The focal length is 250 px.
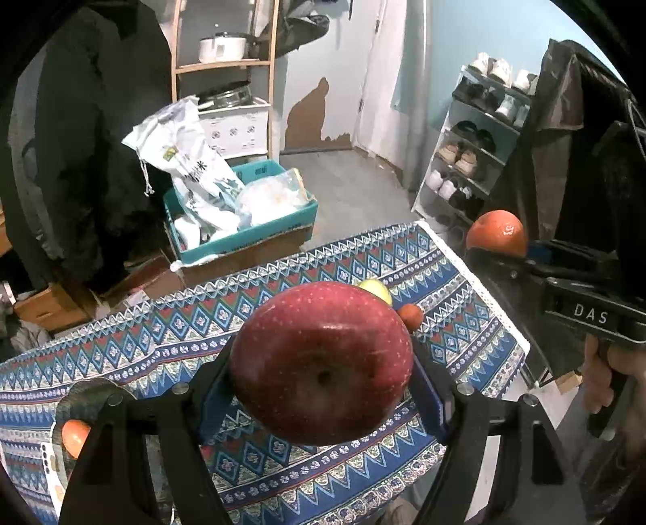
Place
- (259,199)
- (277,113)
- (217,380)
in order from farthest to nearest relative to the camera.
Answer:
(277,113)
(259,199)
(217,380)

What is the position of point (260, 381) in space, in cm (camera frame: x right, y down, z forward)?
(-2.0, 3.5, 7.3)

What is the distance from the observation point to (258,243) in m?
0.55

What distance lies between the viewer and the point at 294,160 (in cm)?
154.0

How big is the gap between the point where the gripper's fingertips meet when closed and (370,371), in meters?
0.06

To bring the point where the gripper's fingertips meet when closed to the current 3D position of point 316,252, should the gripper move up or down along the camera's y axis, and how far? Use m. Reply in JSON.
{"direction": "up", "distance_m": 0.071}

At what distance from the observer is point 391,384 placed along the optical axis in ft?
0.25

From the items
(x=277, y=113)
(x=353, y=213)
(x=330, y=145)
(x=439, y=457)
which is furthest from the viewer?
(x=330, y=145)

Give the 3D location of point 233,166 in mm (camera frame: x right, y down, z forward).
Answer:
(-275, -329, 688)

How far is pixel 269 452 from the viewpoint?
9.28 inches

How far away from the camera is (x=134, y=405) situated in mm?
59

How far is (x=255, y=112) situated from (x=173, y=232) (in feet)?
1.36

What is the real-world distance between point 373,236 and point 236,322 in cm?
31.4

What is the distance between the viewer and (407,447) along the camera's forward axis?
0.25 metres

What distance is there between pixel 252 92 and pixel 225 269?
2.423 ft

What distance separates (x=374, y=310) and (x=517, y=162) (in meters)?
0.88

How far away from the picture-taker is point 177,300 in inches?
13.17

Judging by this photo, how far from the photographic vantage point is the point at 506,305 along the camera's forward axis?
77.8 cm

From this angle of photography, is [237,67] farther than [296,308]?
Yes

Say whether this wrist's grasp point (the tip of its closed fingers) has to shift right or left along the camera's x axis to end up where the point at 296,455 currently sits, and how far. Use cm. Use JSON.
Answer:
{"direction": "left", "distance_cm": 3.0}

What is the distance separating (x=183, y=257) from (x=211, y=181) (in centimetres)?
19.4

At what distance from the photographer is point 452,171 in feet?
3.32

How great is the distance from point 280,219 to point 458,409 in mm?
526

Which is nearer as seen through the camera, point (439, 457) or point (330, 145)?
point (439, 457)

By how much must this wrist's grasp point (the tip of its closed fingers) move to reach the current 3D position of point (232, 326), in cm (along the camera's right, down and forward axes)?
(-13.1, 4.5, 21.4)

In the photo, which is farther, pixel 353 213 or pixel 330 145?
pixel 330 145

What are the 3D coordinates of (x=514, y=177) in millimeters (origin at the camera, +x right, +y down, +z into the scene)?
(648, -319, 595)
